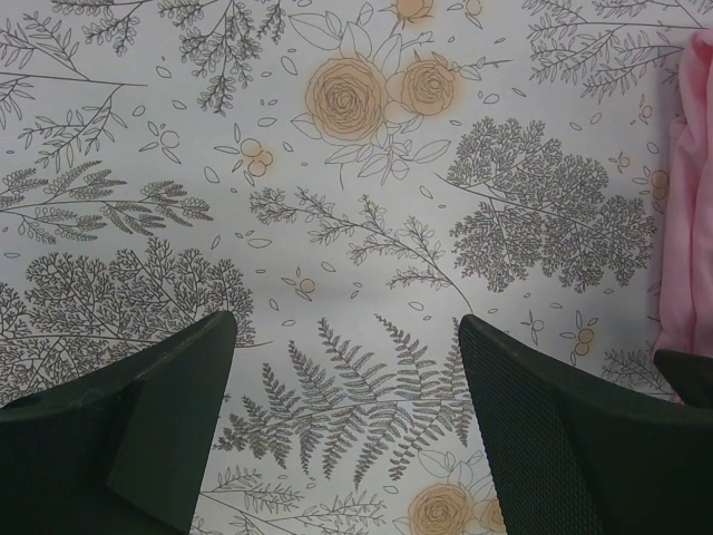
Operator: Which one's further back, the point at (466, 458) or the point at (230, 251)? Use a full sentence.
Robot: In terms of distance to the camera, between the point at (466, 458) and the point at (230, 251) the larger belongs to the point at (466, 458).
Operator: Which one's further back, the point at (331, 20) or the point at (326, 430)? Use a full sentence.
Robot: In terms of distance to the camera, between the point at (331, 20) and the point at (326, 430) the larger belongs to the point at (326, 430).
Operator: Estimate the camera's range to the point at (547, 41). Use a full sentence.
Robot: Looking through the camera, the point at (547, 41) is about 8.5 inches away.
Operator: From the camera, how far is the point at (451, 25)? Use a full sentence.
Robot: Looking through the camera, the point at (451, 25) is about 8.2 inches away.
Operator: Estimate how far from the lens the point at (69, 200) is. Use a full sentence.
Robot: The z-distance from the camera to the point at (69, 200) is 7.8 inches.
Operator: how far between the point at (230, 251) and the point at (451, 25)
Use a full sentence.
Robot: Between the point at (230, 251) and the point at (451, 25), the distance is 6.0 inches.
